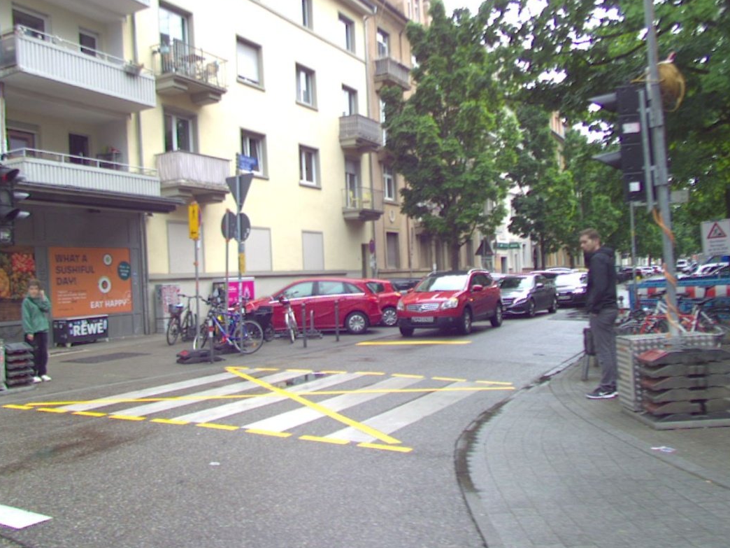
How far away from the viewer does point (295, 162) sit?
27.8 meters

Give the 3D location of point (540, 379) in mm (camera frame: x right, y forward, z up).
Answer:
(2535, 10363, -1499)

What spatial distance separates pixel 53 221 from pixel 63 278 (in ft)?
4.70

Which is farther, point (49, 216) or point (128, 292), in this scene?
point (128, 292)

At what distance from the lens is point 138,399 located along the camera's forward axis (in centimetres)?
922

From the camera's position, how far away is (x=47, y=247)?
1676cm

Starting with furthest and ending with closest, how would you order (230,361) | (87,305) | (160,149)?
(160,149) → (87,305) → (230,361)

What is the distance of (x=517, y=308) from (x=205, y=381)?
46.3ft

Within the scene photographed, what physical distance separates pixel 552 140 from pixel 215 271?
28104 mm

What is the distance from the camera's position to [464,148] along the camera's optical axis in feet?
97.3

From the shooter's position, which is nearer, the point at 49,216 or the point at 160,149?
the point at 49,216

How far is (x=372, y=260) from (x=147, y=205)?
17.3 meters

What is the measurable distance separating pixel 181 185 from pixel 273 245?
639cm

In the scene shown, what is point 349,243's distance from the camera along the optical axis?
104 ft

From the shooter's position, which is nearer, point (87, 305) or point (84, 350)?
point (84, 350)

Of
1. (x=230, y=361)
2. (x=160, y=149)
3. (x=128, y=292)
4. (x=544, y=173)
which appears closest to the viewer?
(x=230, y=361)

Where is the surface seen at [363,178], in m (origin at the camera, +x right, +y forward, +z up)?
(-0.13, 33.32, 4.39)

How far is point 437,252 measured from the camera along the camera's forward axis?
42.2 metres

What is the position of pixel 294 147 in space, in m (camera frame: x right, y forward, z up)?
(-2.85, 27.76, 4.91)

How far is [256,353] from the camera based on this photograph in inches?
554

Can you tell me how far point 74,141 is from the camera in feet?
64.4

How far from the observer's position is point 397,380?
10.4 meters

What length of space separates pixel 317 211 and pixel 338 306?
1089 centimetres
